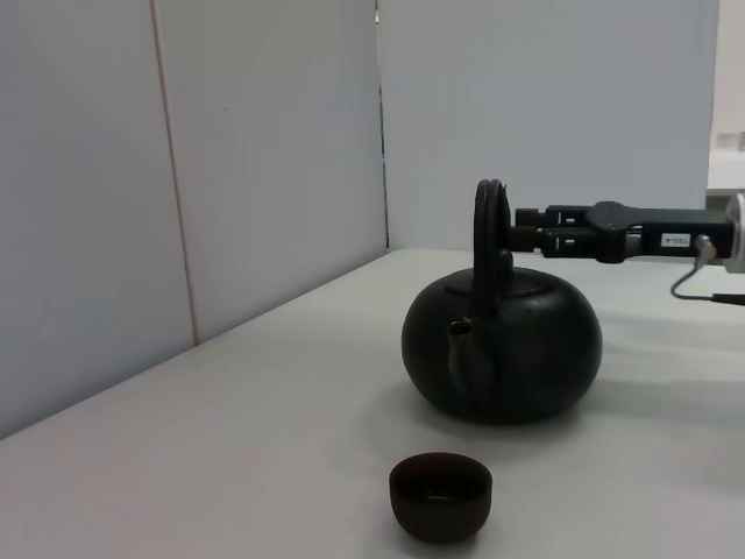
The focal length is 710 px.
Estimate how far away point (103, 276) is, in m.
0.568
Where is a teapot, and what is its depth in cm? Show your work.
Position in the image: (503, 338)
Endpoints: (411, 377), (552, 274)
Apparent size = sqrt((552 - 411)**2 + (377 - 274)**2) = 175 px
Actual size ~ 11.7 cm
Distance = focal length * actual size / apparent size = 710 * 11.7 / 175 = 47.5 cm
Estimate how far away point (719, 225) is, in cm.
43.3
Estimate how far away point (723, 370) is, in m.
0.531
